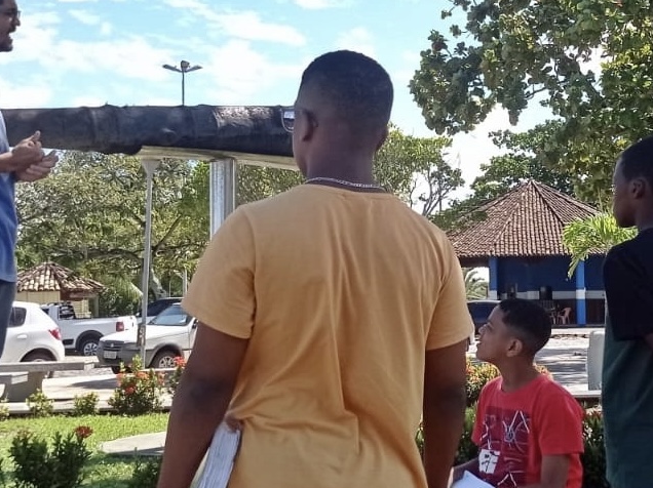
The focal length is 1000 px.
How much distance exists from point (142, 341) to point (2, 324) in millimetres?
7242

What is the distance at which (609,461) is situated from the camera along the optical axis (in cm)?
297

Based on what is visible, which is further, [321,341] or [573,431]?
[573,431]

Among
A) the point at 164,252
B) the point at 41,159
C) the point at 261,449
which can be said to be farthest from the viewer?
the point at 164,252

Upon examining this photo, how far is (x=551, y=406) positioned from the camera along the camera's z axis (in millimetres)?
3412

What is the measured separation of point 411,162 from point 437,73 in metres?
17.9

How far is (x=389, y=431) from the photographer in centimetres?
208

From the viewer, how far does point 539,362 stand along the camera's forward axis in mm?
18928

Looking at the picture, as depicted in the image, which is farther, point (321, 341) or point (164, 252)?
point (164, 252)

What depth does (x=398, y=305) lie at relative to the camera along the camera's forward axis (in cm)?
210

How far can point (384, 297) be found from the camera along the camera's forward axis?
2079mm

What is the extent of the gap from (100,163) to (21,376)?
2678 cm

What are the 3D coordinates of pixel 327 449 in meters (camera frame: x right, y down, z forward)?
(0.00, 0.41, 2.00)

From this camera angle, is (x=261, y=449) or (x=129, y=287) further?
(x=129, y=287)

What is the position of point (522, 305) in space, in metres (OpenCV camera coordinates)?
(0.73, 0.23, 3.69)

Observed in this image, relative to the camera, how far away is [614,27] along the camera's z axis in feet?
47.5

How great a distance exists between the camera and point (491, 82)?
17112 mm

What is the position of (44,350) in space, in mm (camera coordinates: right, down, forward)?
(-5023, 1896, 18006)

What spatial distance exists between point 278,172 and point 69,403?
766 inches

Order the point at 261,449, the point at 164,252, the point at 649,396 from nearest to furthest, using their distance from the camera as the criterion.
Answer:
the point at 261,449
the point at 649,396
the point at 164,252

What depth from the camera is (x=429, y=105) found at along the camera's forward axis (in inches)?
719

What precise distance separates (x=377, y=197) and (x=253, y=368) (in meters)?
0.45

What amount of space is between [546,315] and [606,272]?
2.57 ft
